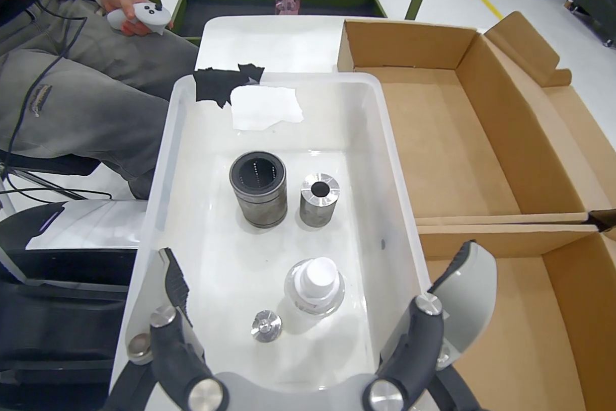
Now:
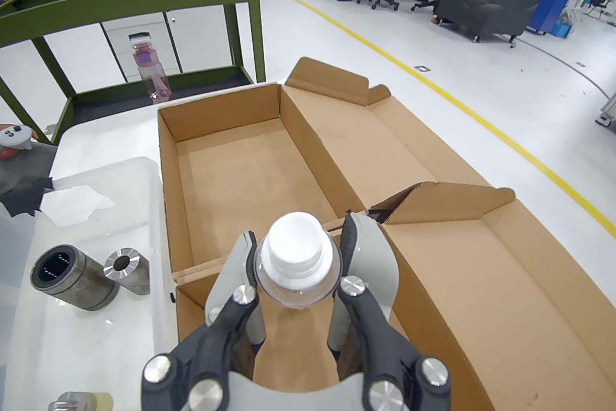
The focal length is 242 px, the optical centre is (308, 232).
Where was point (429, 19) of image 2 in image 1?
[562, 2]
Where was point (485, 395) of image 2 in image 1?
out of view
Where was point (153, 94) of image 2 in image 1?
[278, 4]
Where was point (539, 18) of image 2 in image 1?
out of view
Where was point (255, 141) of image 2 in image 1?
[428, 90]
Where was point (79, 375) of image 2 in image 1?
[244, 291]
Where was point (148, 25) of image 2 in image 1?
out of view
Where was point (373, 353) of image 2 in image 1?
on the gripper
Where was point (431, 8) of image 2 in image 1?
out of view
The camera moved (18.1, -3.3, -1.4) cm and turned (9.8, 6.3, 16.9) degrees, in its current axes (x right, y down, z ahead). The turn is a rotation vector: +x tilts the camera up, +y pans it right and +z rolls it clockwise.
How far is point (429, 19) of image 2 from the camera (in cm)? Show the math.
In image 1: (562, 2)
Lens distortion: too large to triangulate
Estimated depth ≈ 306.4 cm
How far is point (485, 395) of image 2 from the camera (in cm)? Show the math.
In image 1: out of view, so can't triangulate
Estimated depth ≈ 17.6 cm
